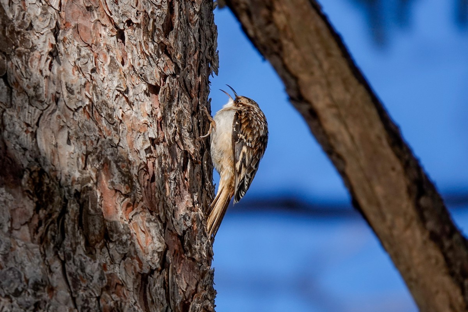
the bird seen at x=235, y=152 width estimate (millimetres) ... 37
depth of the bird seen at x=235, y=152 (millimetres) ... 584
